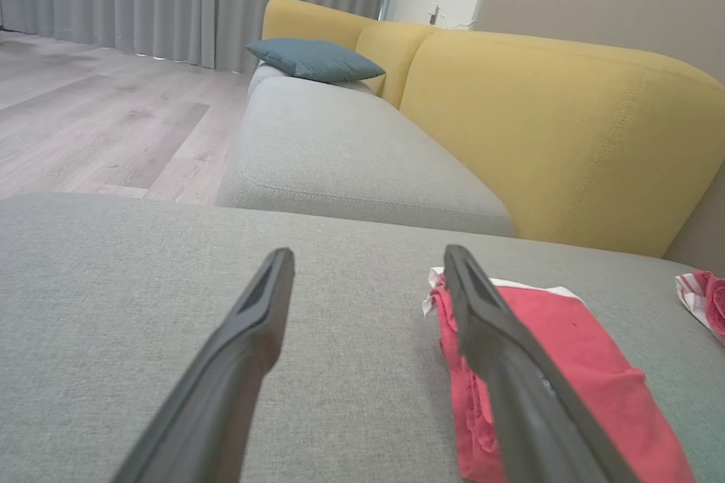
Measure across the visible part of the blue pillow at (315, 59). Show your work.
Real size: about 65.8 cm
Edge pixels: (246, 46), (385, 73)
Apparent size = sqrt((385 - 246)^2 + (73 - 46)^2) = 142 px
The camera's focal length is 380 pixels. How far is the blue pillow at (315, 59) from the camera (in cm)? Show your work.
Depth = focal length * real size / apparent size = 380 * 65.8 / 142 = 176.1 cm
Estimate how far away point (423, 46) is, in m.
1.51
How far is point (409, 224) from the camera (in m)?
0.68
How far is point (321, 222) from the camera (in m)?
0.47
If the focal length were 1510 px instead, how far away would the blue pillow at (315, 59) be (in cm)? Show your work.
Depth = focal length * real size / apparent size = 1510 * 65.8 / 142 = 699.7 cm
